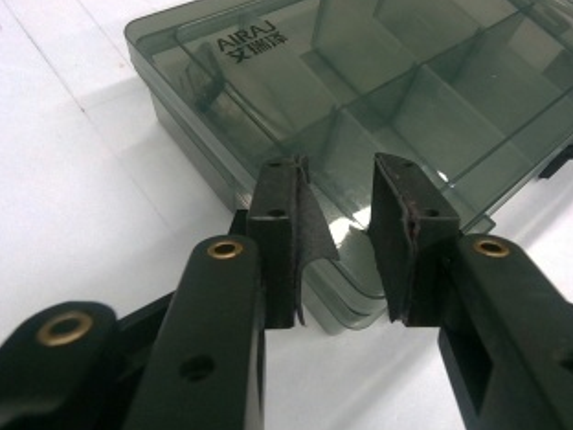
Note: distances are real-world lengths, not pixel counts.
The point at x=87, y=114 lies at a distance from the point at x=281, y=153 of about 103 mm.
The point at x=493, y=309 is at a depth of 59 mm.
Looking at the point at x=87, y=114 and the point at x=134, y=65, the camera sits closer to the point at x=134, y=65.
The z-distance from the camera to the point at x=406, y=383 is 148 mm.
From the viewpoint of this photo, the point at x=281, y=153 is 136 mm away.
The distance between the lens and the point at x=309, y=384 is 144 mm.
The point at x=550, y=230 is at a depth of 189 mm.
